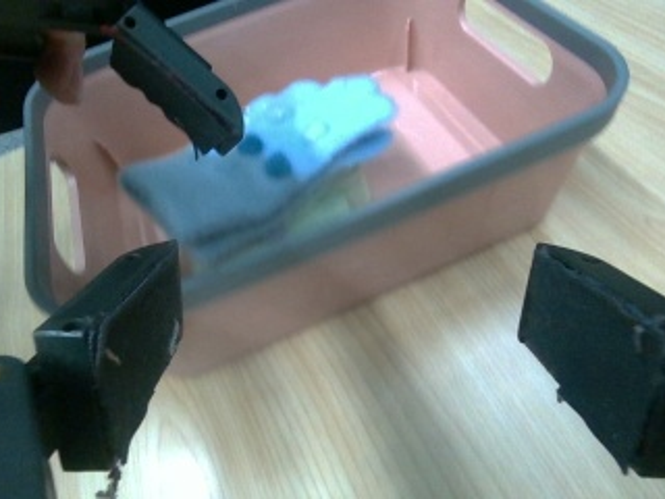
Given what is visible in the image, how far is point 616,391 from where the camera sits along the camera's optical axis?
73mm

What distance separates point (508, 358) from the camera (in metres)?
0.222

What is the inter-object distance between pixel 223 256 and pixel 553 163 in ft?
0.509

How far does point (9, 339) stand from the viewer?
0.258m

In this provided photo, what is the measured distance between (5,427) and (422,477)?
0.609 feet

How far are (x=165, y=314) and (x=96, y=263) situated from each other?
7.12 inches

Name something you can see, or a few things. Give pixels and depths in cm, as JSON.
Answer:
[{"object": "pink bin", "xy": [535, 156], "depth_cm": 18.7}, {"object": "blue cloth", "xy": [283, 169], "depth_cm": 21.1}, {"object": "pale wood-grain table", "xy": [449, 416], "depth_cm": 21.0}]

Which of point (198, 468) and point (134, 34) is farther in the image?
point (198, 468)

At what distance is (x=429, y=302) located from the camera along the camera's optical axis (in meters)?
0.244

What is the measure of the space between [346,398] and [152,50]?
17.2 centimetres

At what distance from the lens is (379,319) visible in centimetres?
24.1

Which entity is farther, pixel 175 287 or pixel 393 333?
pixel 393 333

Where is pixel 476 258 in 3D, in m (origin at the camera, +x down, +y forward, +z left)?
(0.005, 0.255, -0.080)

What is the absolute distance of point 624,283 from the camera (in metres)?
0.077

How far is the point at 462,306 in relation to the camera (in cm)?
24.0

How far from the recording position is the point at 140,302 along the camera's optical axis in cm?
7.2

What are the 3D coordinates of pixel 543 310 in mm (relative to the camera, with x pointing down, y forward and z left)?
(12, 91, -41)

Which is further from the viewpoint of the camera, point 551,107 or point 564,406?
point 551,107
